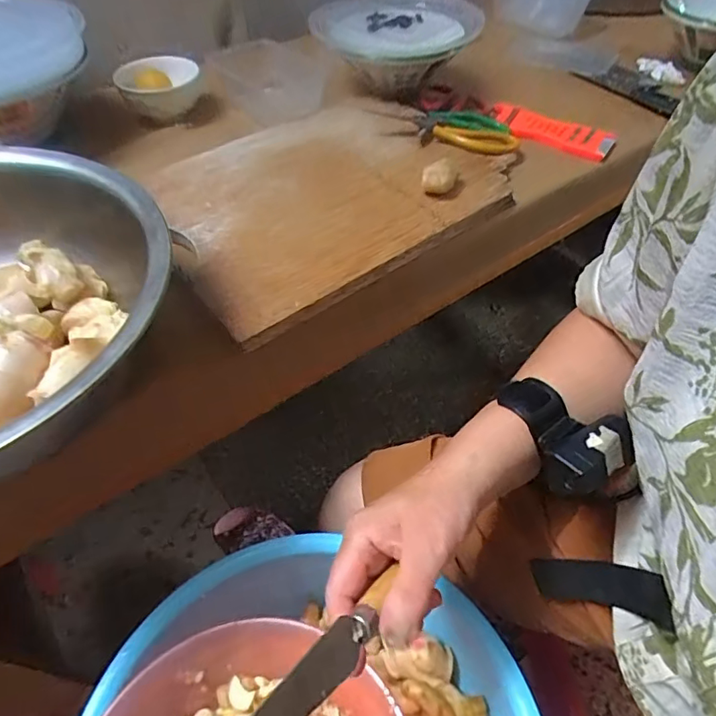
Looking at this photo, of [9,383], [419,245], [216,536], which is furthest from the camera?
[216,536]

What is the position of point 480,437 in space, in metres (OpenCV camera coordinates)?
(0.087, 0.056, 0.355)

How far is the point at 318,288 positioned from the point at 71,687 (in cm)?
62.8

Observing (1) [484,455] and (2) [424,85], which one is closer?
(1) [484,455]

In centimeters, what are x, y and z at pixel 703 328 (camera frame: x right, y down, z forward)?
(17.1, -1.4, 24.9)

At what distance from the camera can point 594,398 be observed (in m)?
0.375

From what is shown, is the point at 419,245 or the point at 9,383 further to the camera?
the point at 419,245

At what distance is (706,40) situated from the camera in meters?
0.770

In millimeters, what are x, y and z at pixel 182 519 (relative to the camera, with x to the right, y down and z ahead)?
(-394, 364, 1127)

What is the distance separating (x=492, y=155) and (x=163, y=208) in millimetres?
391

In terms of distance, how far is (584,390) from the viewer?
37.8 cm

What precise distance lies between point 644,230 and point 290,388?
32.9cm

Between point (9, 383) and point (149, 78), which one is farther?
point (149, 78)

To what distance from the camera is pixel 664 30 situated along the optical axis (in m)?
1.032

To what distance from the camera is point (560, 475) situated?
33.3cm

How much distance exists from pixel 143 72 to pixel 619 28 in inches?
36.19

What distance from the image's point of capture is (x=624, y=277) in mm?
347

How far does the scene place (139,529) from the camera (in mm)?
1078

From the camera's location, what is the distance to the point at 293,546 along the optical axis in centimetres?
47.0

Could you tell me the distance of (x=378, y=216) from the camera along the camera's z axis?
53.9cm

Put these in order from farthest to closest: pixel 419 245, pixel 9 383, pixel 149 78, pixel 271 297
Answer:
pixel 149 78 → pixel 419 245 → pixel 271 297 → pixel 9 383

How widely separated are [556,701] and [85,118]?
1.184 m

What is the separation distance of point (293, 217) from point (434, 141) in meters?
0.230
